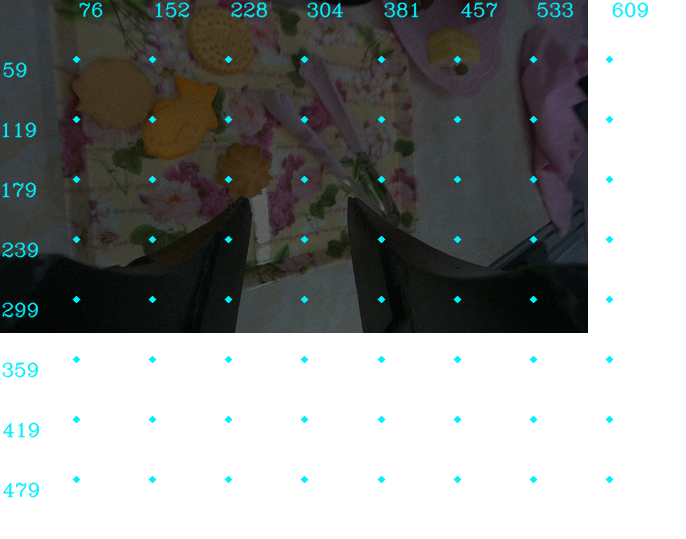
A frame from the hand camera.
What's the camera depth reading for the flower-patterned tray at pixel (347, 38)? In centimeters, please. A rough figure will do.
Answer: The distance between the lens and the flower-patterned tray at pixel (347, 38) is 29 cm.
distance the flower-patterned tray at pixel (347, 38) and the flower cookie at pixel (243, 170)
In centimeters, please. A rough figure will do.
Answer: The segment joining the flower-patterned tray at pixel (347, 38) and the flower cookie at pixel (243, 170) has a length of 17 cm.
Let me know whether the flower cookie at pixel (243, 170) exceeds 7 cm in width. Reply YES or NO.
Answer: NO.
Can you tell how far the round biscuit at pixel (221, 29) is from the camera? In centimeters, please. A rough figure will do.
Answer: The camera sees the round biscuit at pixel (221, 29) at a depth of 21 cm.
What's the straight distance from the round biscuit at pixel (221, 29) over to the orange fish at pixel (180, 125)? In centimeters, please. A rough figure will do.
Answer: The orange fish at pixel (180, 125) lies at a distance from the round biscuit at pixel (221, 29) of about 8 cm.
